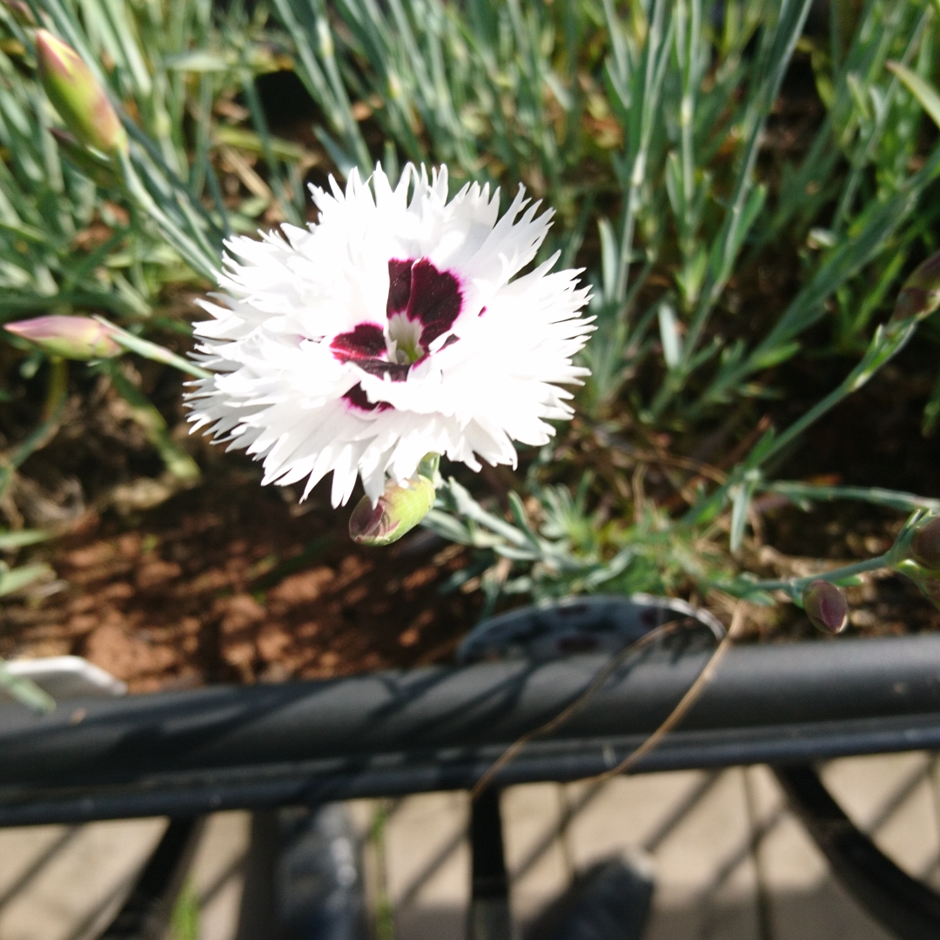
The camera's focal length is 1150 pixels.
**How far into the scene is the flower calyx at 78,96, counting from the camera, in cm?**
Close to 11.8 centimetres.

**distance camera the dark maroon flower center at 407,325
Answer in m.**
That's 0.122 metres.

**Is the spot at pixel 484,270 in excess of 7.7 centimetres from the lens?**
yes

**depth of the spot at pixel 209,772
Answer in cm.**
The camera is 17.3 centimetres from the spot at pixel 209,772.

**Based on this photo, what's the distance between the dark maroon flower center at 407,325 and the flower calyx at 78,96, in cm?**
4.1 centimetres or so.

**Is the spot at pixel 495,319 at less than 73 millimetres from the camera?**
no

